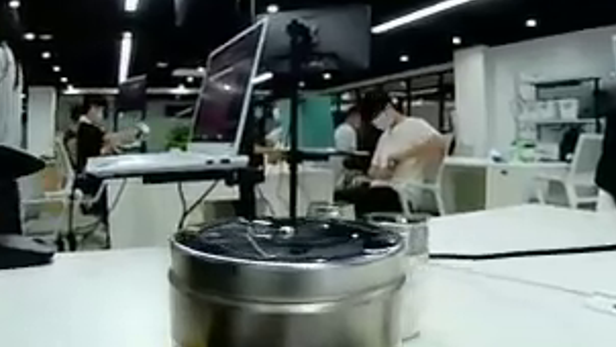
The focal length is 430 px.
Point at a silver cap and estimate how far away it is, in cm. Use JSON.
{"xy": [278, 299], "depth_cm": 7.7}
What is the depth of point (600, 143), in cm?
244.3
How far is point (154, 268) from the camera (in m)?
0.483
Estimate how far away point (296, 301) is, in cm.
7.7
